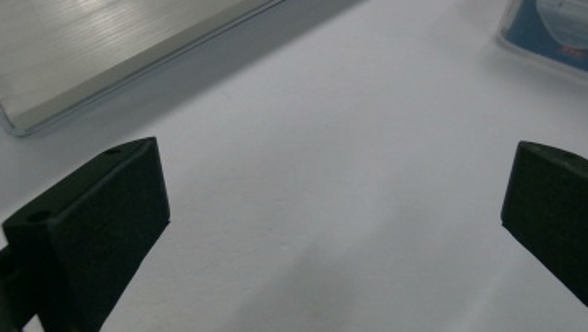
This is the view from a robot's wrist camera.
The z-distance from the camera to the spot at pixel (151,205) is 86 mm.
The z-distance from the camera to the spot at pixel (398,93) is 200 mm.
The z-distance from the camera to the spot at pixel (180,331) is 136 mm.
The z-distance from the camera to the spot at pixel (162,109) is 207 mm.
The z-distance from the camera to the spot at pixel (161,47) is 221 mm.
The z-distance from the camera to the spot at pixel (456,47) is 221 mm.
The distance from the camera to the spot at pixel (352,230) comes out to 154 mm.
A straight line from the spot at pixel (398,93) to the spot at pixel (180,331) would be 158 mm long.
